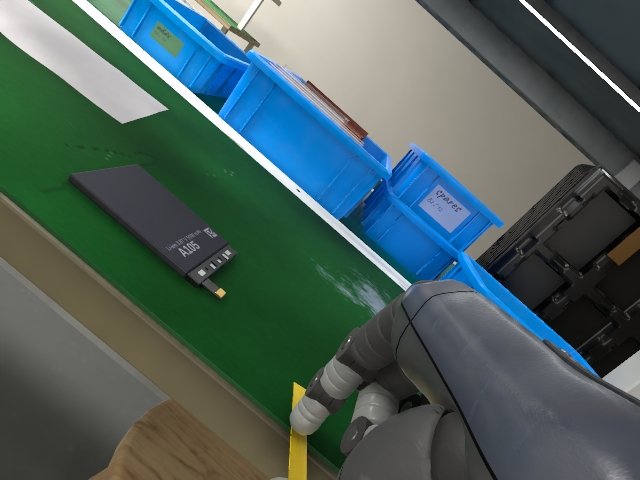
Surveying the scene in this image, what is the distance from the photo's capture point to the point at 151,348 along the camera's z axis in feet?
0.623

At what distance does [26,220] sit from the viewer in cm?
18.4

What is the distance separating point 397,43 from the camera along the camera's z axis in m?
4.196

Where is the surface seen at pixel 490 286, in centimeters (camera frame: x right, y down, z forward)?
(21.3, 5.8, 54.6)

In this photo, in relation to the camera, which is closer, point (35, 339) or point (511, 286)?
point (511, 286)

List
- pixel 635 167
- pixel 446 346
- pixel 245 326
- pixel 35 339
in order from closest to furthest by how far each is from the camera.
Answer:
1. pixel 446 346
2. pixel 245 326
3. pixel 635 167
4. pixel 35 339

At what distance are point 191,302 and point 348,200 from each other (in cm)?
33.4

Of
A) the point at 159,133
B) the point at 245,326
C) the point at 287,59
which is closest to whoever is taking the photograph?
the point at 245,326

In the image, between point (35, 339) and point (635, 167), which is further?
point (35, 339)

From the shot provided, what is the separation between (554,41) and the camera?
2.273 feet

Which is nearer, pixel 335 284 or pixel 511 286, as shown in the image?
pixel 335 284

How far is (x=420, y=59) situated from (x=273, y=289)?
441.5 centimetres

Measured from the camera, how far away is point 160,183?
0.285 m

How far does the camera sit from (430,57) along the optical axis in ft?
13.719

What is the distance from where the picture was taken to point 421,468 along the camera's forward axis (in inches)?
3.45

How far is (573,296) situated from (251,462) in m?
0.605

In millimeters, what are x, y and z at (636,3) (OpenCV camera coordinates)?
(340, -254, 469)

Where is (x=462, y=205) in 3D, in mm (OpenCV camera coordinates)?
(180, -44, 550)

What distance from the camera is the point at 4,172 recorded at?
191 mm

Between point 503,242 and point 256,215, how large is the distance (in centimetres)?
46.7

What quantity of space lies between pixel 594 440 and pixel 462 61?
462.1 centimetres

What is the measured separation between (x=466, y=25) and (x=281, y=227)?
2.218 ft

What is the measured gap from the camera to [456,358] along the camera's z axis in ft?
0.329
